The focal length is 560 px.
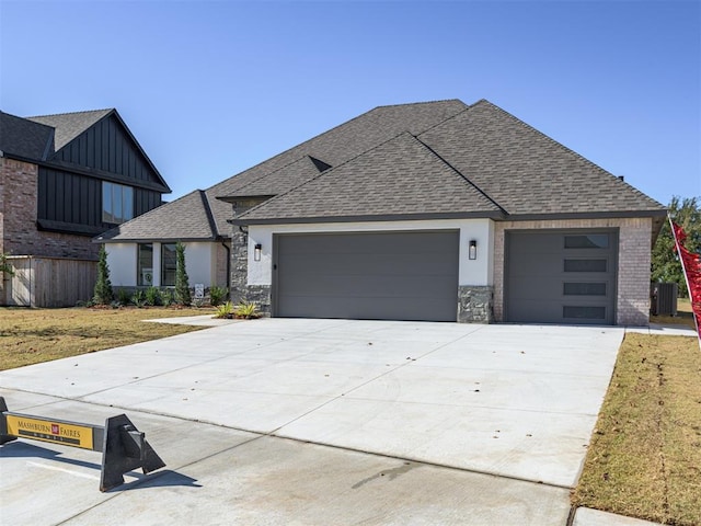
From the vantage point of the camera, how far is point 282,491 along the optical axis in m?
4.05

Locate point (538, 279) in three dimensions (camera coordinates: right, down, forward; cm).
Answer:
(504, 46, 1514)

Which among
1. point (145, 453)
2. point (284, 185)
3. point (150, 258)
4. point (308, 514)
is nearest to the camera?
point (308, 514)

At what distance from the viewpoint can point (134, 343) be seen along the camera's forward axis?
38.8 feet

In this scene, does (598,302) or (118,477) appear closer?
(118,477)

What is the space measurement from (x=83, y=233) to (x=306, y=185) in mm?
15422

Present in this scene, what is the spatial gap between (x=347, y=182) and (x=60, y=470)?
43.3 ft

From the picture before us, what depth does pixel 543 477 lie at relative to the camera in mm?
4250

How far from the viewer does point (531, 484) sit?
411 cm

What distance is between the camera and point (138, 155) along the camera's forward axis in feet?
102

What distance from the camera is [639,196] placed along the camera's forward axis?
46.6 ft

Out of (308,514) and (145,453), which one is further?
(145,453)

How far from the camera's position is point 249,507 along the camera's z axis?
3.79m

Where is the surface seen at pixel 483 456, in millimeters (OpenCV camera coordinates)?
(1115, 1620, 4730)

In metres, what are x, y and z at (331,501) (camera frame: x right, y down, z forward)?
(-0.13, 1.63, 3.87)

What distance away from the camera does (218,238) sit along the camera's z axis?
22.1 metres

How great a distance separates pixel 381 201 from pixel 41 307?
15.8 meters

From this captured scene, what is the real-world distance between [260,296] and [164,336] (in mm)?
4422

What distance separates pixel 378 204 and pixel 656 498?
40.5ft

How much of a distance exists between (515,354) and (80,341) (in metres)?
8.98

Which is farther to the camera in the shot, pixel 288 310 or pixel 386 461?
pixel 288 310

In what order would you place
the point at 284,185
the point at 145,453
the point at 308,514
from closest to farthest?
1. the point at 308,514
2. the point at 145,453
3. the point at 284,185

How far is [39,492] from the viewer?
413 centimetres
